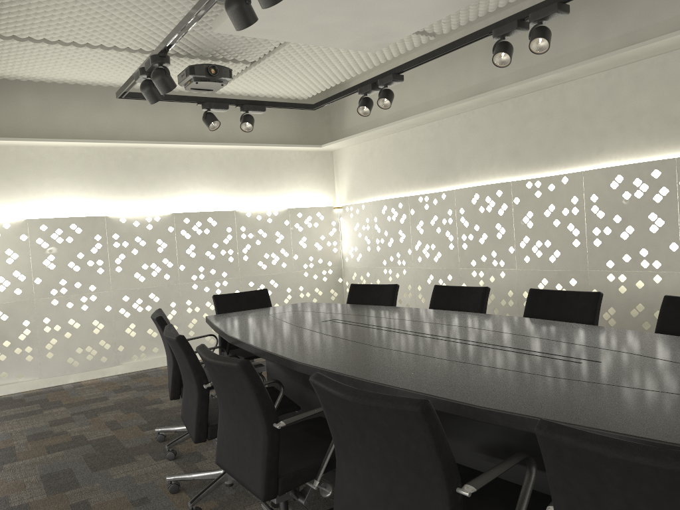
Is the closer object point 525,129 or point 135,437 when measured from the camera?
point 135,437

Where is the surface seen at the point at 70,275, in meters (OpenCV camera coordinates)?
(-2.25, 0.18, 4.93)

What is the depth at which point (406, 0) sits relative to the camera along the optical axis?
2.68 m

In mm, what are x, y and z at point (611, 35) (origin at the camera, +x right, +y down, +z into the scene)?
(1691, -1368, 3670)

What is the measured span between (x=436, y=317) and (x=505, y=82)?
7.38 ft

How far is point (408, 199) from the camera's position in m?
5.35

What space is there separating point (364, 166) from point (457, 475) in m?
4.90

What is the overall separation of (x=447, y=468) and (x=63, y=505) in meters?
2.09

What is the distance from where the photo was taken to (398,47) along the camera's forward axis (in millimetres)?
4482

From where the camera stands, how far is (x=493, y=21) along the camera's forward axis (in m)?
4.45

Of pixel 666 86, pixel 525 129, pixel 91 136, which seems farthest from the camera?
pixel 91 136

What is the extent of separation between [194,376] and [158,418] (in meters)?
1.68

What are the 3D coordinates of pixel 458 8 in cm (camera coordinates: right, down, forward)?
(57, -118, 283)

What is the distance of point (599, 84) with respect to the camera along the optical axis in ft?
12.3

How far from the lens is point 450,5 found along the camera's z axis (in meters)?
2.78

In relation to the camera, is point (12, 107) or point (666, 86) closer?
point (666, 86)

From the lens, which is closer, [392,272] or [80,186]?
[80,186]

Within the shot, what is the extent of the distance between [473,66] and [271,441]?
147 inches

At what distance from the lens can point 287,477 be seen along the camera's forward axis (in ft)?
6.07

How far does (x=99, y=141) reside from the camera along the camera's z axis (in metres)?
4.96

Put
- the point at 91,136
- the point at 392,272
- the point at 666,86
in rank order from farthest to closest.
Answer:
the point at 392,272 > the point at 91,136 > the point at 666,86

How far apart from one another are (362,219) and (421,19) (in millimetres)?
3173

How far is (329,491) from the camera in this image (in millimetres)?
1973
